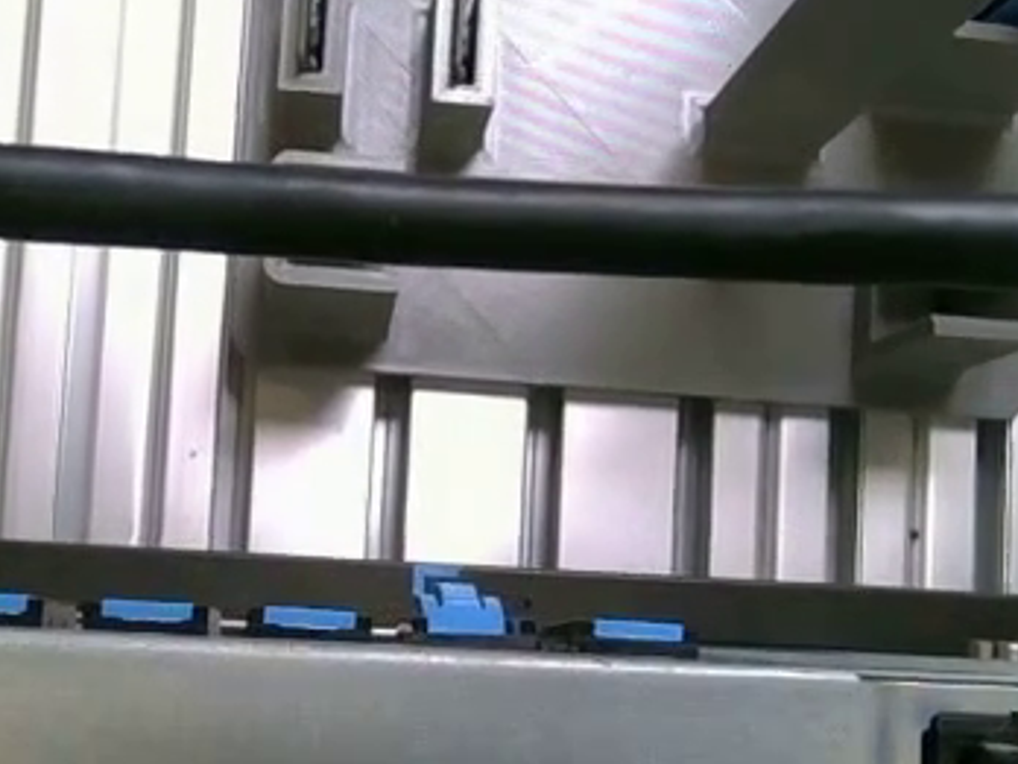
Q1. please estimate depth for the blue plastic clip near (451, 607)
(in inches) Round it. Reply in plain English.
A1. About 6in.

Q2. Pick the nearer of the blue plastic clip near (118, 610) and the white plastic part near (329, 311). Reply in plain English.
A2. The blue plastic clip is nearer the lens.

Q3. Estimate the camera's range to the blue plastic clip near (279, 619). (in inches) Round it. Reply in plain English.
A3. Its depth is about 5in.

